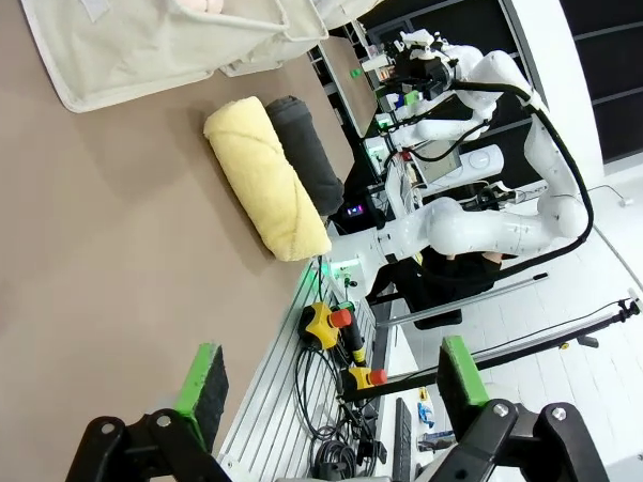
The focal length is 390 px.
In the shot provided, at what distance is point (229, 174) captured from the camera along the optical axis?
1.494 ft

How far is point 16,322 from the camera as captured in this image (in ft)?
0.614

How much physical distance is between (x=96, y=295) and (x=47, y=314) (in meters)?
0.047

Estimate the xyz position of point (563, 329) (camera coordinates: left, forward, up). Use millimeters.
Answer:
(-470, 640, -173)

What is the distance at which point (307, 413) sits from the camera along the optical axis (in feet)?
2.334

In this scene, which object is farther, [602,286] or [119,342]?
[602,286]

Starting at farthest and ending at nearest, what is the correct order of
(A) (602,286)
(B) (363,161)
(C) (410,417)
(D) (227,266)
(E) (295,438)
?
1. (A) (602,286)
2. (B) (363,161)
3. (C) (410,417)
4. (E) (295,438)
5. (D) (227,266)

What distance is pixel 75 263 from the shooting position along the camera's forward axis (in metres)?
0.245

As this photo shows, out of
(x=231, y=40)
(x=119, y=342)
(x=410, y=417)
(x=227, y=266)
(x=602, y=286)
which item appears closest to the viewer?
(x=119, y=342)

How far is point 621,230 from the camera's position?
9.611 feet

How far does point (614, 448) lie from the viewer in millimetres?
1618

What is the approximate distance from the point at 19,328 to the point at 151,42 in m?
0.219

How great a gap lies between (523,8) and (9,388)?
461.8 centimetres

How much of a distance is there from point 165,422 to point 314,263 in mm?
891

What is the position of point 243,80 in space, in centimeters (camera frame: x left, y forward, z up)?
(12.8, 58.9, 26.2)

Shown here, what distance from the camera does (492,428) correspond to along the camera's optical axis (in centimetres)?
8.5

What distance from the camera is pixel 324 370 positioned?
33.34 inches

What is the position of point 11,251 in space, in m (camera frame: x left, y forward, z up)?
(0.204, 0.197, -0.007)

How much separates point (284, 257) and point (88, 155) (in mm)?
276

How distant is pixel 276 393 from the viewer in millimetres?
659

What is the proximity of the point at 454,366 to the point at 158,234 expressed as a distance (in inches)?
11.54

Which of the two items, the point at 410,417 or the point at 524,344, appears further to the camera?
the point at 410,417

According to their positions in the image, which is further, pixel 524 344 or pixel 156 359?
pixel 524 344
